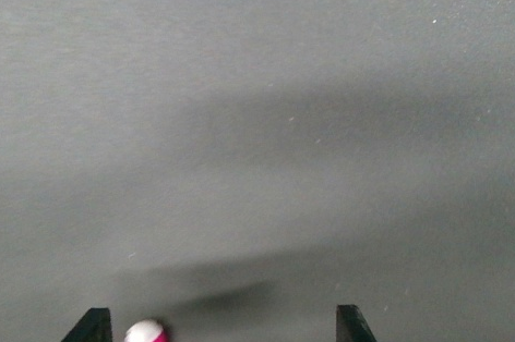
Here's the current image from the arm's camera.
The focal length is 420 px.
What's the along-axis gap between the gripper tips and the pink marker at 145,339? 2.6 cm.
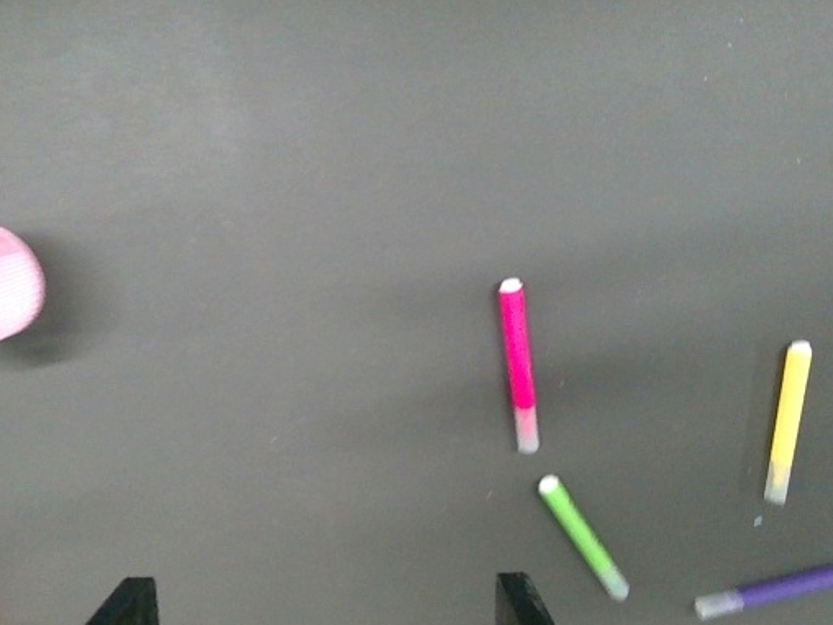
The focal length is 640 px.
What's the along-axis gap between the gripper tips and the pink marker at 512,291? 28.9 cm.
